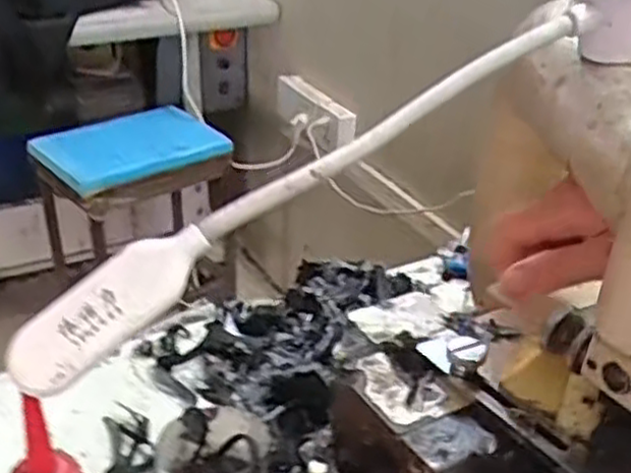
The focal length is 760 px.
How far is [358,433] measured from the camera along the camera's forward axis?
37.9cm

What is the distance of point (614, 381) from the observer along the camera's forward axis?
29.4 cm

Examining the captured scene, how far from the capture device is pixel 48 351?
281mm

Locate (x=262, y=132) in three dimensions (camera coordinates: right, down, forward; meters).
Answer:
(-0.117, -0.227, 1.680)

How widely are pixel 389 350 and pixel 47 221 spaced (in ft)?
4.229

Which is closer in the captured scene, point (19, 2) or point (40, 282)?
point (19, 2)

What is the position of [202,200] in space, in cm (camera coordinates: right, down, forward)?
(-25.5, -7.9, 172.1)

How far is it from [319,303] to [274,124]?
3.398 feet

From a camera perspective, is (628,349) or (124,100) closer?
(628,349)

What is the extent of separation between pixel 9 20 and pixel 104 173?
34.9 cm

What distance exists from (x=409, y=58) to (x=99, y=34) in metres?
0.566

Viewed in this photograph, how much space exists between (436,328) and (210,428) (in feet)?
0.545

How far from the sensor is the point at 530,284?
37.4 cm

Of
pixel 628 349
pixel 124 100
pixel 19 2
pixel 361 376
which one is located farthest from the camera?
pixel 124 100

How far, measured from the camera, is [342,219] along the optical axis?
57.26 inches

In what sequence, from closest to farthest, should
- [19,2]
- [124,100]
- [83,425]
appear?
[83,425]
[19,2]
[124,100]

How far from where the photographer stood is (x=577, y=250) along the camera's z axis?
1.186 feet

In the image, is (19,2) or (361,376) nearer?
(361,376)

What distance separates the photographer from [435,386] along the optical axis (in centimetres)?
37.2

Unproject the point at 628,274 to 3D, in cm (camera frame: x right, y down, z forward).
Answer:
(11.4, 1.4, 27.2)

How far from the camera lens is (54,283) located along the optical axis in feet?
5.555

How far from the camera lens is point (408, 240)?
52.37 inches

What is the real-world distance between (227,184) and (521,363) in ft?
3.965
